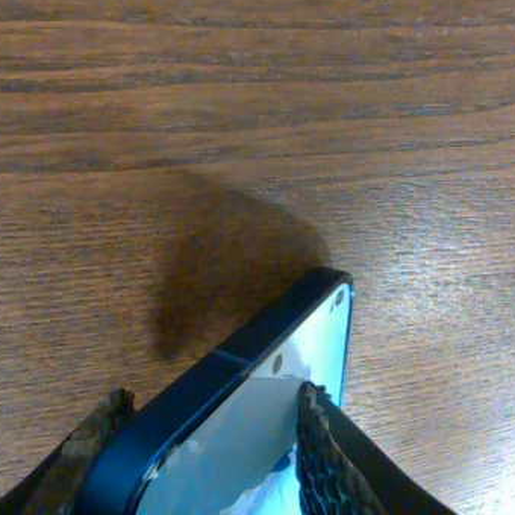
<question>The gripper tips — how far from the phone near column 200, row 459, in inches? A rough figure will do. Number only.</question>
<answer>1</answer>
